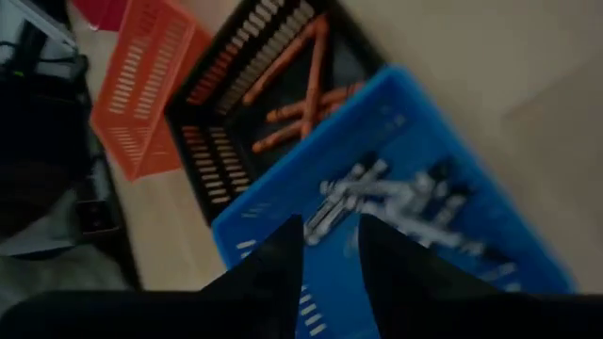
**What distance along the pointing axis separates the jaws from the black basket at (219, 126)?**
6.7 inches

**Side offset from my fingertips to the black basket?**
left by 3.4 inches

